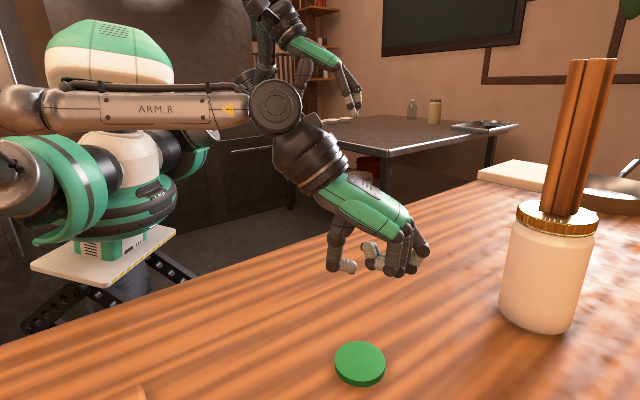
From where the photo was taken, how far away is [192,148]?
0.946 m

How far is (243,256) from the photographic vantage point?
2.546m

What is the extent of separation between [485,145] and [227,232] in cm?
260.6

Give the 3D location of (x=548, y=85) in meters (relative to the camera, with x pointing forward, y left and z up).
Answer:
(2.719, -1.879, 0.941)

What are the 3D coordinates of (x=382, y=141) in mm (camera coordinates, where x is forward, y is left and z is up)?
(2298, -434, 406)

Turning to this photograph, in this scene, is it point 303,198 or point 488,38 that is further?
point 303,198

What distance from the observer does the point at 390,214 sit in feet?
1.074

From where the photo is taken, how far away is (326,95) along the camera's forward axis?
199.12 inches

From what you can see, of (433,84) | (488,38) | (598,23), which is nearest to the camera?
(598,23)

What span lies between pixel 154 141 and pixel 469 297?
2.547ft

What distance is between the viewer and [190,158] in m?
0.925

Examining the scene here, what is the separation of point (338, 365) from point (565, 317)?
1.099ft

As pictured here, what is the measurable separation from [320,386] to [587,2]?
3.255 metres

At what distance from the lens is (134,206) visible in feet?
2.375

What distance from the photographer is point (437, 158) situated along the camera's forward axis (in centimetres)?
372.3

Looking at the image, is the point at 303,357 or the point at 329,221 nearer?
the point at 303,357

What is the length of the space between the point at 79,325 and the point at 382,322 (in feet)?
1.605

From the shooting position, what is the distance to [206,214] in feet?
9.885

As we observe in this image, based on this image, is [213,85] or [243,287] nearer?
[213,85]

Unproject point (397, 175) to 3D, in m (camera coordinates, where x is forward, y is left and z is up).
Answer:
(3.432, -0.804, 0.254)

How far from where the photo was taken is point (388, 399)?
399mm

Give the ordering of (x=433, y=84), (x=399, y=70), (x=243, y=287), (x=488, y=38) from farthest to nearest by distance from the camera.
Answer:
(x=399, y=70) → (x=433, y=84) → (x=488, y=38) → (x=243, y=287)

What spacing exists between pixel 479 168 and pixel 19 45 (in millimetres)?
3658
